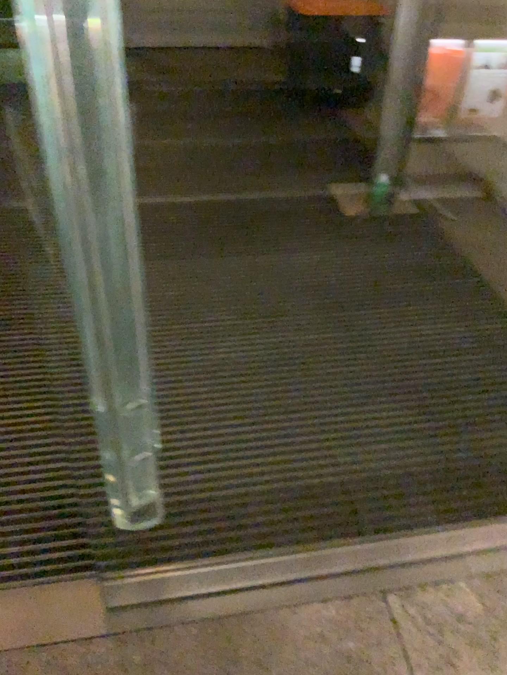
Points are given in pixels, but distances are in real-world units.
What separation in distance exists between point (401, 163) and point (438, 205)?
1.07ft

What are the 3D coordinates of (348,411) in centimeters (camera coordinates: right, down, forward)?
(31, 26, 183)

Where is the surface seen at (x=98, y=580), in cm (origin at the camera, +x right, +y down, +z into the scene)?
(-36, 59, 133)

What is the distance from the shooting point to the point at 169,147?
3.60m

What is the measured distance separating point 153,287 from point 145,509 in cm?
140

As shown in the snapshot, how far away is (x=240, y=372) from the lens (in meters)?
1.96

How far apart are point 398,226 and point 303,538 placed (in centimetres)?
186

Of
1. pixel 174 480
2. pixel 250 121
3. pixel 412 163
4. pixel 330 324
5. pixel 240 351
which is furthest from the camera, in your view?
pixel 250 121

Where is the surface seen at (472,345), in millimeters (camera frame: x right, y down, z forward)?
(824, 57, 2119)

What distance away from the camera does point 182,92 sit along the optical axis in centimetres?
464

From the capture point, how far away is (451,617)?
129 cm

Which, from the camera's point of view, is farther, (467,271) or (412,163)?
(412,163)

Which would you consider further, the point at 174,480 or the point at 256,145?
the point at 256,145

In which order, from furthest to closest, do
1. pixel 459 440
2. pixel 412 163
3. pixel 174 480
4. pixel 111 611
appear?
pixel 412 163, pixel 459 440, pixel 174 480, pixel 111 611

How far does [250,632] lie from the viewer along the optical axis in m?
1.25

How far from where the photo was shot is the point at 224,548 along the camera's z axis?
1.42 m

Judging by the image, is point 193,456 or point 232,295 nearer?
point 193,456

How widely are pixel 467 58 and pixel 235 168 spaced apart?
159 cm

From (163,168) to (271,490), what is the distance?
2.31 meters

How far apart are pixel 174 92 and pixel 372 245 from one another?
2.76 meters

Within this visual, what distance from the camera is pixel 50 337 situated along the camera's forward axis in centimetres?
202

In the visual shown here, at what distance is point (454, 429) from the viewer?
5.83ft

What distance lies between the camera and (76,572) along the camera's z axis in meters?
1.36
